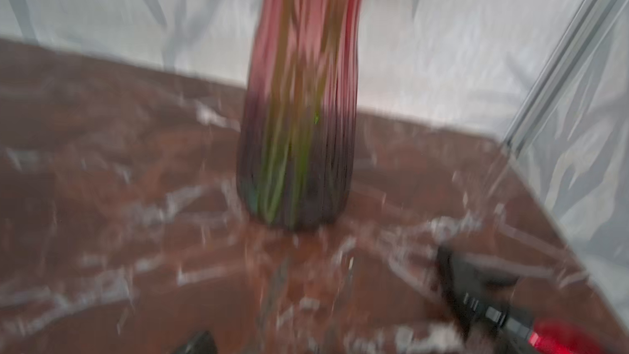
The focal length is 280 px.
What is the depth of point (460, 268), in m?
0.23
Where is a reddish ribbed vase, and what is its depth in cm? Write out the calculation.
Pixel: (300, 107)
Opposite edges: (249, 72), (357, 81)
Span in pixels = √((357 - 249)² + (81 - 72)²) = 108 px
True span ≈ 7.5 cm
Depth = focal length · true span / span in pixels = 280 · 7.5 / 108 = 19.4 cm
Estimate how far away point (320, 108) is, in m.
0.19
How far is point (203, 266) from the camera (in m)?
0.21
